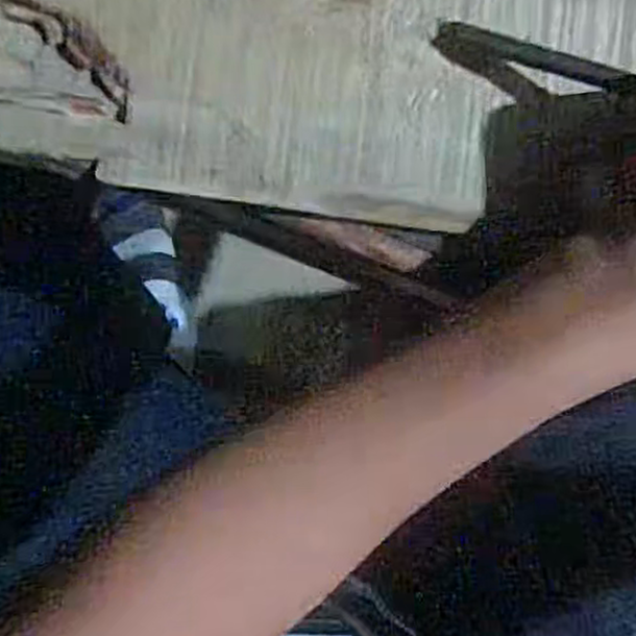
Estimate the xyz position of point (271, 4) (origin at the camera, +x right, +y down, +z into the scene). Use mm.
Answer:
(-18, -121, 292)

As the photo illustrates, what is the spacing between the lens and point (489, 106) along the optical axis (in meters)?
0.29

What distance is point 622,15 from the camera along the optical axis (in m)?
0.30

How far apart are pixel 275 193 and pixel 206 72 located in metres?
0.05

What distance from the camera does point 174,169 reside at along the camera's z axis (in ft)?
0.95

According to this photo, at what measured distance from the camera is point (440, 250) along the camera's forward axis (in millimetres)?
306

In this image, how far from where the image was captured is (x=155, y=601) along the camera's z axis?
33.7 centimetres

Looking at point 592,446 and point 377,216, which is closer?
point 377,216

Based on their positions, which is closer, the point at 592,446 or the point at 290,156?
the point at 290,156

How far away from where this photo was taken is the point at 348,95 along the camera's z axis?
294mm

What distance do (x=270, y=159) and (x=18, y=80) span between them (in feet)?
0.33

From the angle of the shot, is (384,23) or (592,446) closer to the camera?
(384,23)

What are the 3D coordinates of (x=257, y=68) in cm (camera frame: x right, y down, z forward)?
(-2.3, -9.6, 29.2)

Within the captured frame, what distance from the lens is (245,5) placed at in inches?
11.46

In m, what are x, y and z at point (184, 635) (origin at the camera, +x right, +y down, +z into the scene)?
(-0.058, 0.138, 0.339)

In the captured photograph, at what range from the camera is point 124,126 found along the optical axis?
290mm

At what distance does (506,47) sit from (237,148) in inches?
4.39

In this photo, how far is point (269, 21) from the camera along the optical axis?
29.1 cm

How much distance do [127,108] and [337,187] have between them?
85mm

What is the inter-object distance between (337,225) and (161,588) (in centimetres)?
17.5

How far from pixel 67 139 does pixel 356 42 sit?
11.7 centimetres
